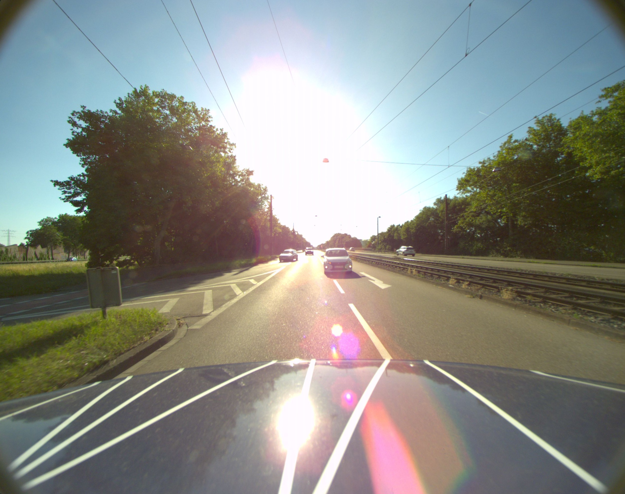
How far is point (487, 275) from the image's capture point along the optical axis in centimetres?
1138

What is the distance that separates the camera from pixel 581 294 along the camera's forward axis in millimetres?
6680

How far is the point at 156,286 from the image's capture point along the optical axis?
11697mm

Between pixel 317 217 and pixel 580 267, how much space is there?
3933cm

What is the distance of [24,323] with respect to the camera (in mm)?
5672

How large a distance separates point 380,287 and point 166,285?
434 inches

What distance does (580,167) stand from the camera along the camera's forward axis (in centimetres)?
2022

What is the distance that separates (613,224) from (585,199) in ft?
11.0

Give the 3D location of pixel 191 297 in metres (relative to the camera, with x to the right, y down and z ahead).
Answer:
(-4.60, 1.78, 8.24)

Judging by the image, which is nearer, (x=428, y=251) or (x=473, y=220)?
(x=473, y=220)

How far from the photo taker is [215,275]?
51.5ft

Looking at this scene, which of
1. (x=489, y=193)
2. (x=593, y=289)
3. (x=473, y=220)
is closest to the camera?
(x=593, y=289)

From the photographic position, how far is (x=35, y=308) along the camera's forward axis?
7.64 metres

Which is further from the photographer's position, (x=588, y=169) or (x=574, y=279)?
(x=588, y=169)

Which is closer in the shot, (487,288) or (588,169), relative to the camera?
(487,288)

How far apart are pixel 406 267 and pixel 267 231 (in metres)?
37.8

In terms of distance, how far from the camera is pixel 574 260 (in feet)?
71.4

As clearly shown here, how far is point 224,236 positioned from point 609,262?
42769 millimetres

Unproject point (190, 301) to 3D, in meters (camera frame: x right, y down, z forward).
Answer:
(-4.17, 1.76, 7.45)

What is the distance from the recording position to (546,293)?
716cm

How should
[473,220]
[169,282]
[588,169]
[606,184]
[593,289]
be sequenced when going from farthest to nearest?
1. [473,220]
2. [588,169]
3. [606,184]
4. [169,282]
5. [593,289]

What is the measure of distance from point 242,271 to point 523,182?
34463 millimetres

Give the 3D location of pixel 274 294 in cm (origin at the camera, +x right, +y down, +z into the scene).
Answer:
(-146, 165, 809)
